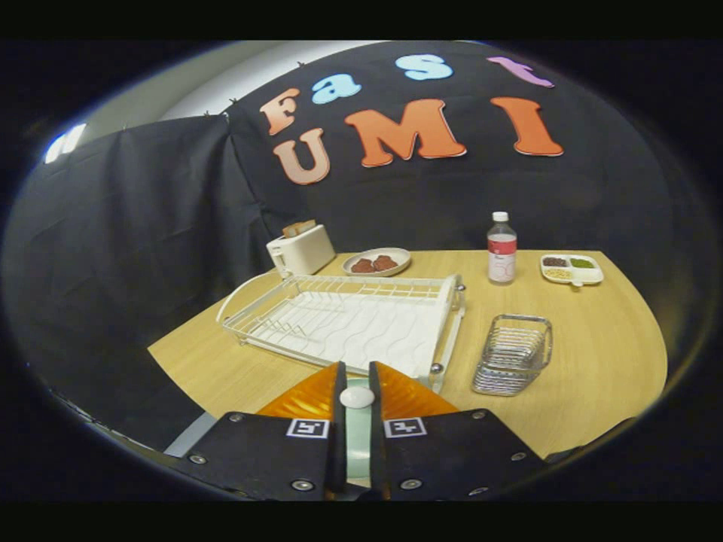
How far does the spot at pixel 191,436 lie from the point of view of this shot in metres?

0.841

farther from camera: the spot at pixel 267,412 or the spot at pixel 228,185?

spot at pixel 228,185

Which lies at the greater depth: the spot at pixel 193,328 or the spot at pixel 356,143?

spot at pixel 356,143

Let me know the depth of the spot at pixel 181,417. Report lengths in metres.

0.870

